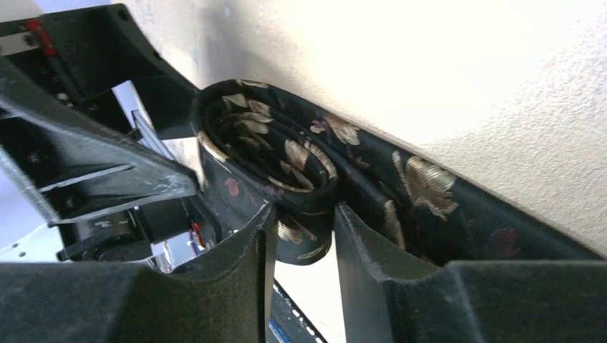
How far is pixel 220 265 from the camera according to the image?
74 mm

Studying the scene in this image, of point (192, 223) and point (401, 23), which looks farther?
point (192, 223)

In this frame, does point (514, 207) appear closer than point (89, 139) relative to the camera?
Yes

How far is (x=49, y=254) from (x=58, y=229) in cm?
2.8

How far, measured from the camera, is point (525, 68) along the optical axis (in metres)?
0.088

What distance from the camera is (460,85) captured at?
0.104 meters

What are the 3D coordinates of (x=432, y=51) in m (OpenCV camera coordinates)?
(0.043, -0.044, 0.107)

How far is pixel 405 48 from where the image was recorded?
0.115m

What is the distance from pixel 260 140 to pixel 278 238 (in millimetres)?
61

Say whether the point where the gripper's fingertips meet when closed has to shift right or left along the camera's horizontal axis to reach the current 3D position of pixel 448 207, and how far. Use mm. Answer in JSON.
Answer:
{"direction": "right", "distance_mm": 53}

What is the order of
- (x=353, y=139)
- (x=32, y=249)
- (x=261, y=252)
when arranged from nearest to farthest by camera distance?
(x=261, y=252), (x=353, y=139), (x=32, y=249)

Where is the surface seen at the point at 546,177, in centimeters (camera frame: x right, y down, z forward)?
(7.1, 0.0, 9.2)

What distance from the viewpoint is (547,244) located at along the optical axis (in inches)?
3.65

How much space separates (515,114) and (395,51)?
0.049 metres

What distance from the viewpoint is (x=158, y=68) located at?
0.219 metres

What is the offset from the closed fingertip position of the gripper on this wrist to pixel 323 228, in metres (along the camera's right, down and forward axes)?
(0.008, 0.010, 0.002)

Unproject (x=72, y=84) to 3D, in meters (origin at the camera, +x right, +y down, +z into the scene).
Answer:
(-0.149, -0.058, 0.193)

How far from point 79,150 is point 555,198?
20.6 cm

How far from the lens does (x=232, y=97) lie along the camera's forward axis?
0.636 ft

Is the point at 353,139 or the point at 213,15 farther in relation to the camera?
the point at 213,15

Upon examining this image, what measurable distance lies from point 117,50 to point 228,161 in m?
0.141

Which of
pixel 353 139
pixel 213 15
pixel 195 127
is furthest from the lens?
pixel 213 15

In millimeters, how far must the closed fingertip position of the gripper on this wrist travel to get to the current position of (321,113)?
49

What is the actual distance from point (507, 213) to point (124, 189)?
0.185 meters

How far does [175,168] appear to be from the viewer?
16.6 cm

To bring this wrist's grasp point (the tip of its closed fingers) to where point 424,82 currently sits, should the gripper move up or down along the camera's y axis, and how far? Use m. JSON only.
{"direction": "up", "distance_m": 0.050}

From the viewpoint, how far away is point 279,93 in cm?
18.2
